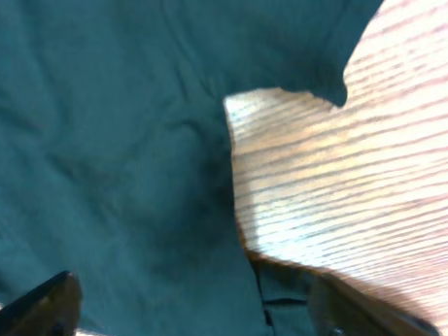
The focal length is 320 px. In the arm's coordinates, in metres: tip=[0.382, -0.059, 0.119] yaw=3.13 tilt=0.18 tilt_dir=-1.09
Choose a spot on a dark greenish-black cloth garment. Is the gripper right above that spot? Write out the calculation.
Dark greenish-black cloth garment: pixel (59, 169)
Spot straight below the gripper: (210, 175)
Error right in the picture ≈ -0.109 m
Error up in the picture ≈ 0.000 m
Picture right, in the arm's axes = (cos(yaw), sin(yaw)) = (cos(3.13), sin(3.13)) = (-1.000, 0.012)
Picture up, in the arm's axes = (-sin(yaw), cos(yaw)) = (-0.012, -1.000)
Move = error right * picture right + error up * picture up = -0.109 * (-1.000, 0.012) + 0.000 * (-0.012, -1.000) = (0.109, -0.001) m
Target = tip + move = (0.382, -0.059) + (0.109, -0.001) = (0.491, -0.060) m
Distance to move = sqrt(0.109^2 + (-0.001)^2) = 0.109 m
Lined up (within 0.02 m)? 0.109 >= 0.02, so no
